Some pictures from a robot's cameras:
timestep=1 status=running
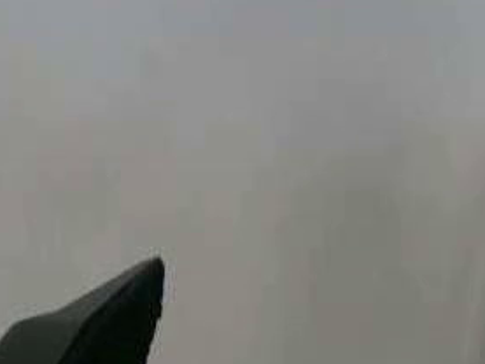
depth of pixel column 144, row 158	51 centimeters.
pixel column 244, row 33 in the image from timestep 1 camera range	47 centimeters.
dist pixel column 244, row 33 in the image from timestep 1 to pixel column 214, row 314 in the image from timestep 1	19 centimeters.
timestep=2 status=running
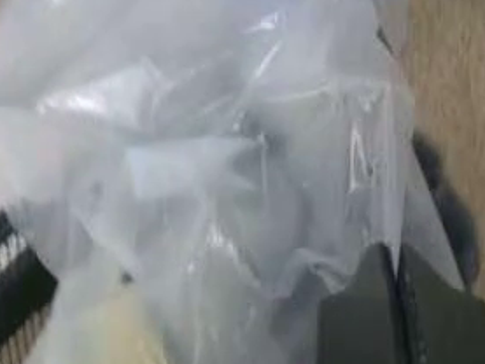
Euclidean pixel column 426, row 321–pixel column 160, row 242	8 centimeters.
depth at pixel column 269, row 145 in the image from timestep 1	48 centimeters.
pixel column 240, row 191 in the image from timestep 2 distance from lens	16 centimeters.
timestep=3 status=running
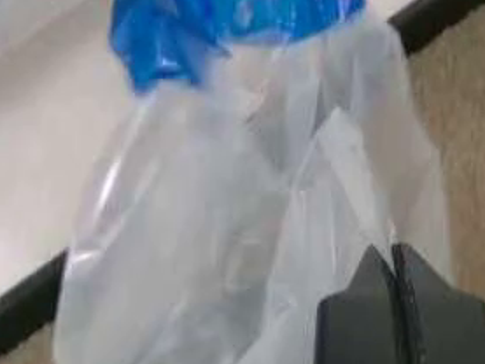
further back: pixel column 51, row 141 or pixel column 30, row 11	Pixel column 51, row 141.
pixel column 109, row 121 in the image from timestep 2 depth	18 centimeters.
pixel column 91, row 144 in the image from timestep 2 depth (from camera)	18 centimeters.
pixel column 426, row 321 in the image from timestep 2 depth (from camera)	11 centimeters.
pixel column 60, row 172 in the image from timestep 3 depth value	45 centimeters.
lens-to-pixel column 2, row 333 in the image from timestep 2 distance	52 centimeters.
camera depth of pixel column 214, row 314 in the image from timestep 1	52 centimeters.
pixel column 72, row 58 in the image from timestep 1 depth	50 centimeters.
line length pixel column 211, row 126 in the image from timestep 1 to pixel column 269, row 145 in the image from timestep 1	5 centimeters.
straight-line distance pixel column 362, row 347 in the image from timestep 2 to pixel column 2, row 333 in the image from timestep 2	49 centimeters.
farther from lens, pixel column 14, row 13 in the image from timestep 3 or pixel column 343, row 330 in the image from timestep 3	Pixel column 14, row 13 in the image from timestep 3.
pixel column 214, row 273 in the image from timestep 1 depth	51 centimeters.
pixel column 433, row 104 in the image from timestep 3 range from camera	54 centimeters.
